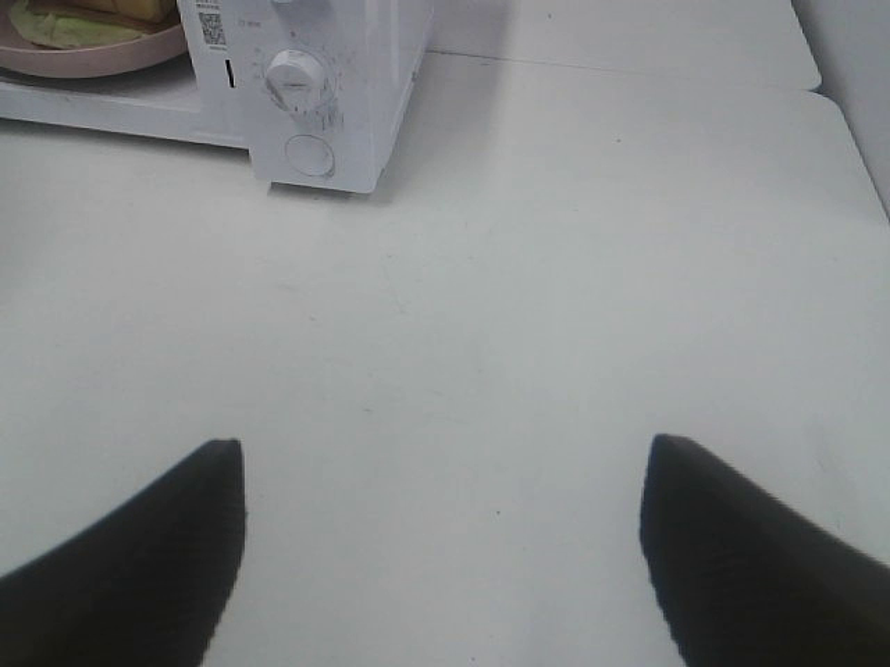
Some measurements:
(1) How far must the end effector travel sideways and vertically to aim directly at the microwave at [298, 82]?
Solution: Left: 8.5 cm, up: 4.8 cm
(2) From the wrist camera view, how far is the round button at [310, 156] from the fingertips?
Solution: 41.7 cm
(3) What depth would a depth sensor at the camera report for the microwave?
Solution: 43.9 cm
